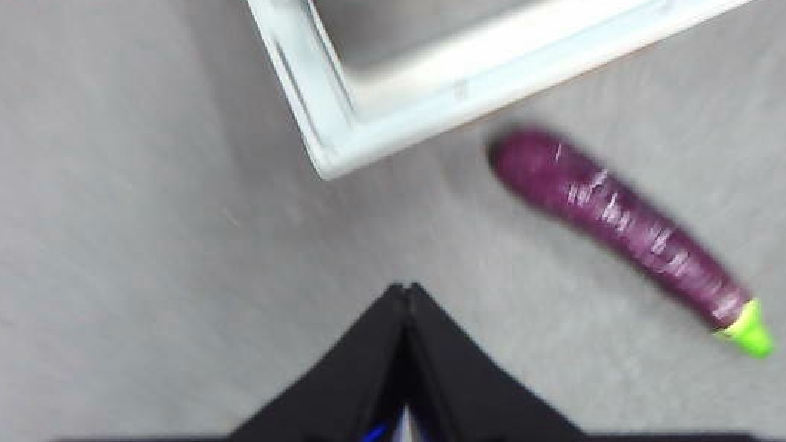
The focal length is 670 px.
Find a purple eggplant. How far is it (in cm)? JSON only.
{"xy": [562, 183], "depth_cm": 34.4}
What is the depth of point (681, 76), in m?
0.40
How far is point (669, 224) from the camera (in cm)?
34.6
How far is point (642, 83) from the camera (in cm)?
40.0
